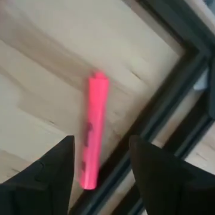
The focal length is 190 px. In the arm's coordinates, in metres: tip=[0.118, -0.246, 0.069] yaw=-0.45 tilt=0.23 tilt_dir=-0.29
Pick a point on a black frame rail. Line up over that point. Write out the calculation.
Black frame rail: at (163, 102)
Where the gripper would land: (74, 99)
Error right in the picture ≈ 0.091 m
Error up in the picture ≈ -0.004 m
Picture right, in the arm's axes = (cos(yaw), sin(yaw)) = (cos(-0.45), sin(-0.45)) = (0.900, -0.435)
Picture up, in the arm's axes = (-sin(yaw), cos(yaw)) = (0.435, 0.900)
Move = error right · picture right + error up · picture up = 0.091 · (0.900, -0.435) + (-0.004) · (0.435, 0.900) = (0.080, -0.043) m
Goal = tip + move = (0.118, -0.246) + (0.080, -0.043) = (0.198, -0.289) m
Distance to move = √(0.080² + (-0.043)²) = 0.091 m
Already lined up (within 0.02 m)? 0.091 ≥ 0.02, so no
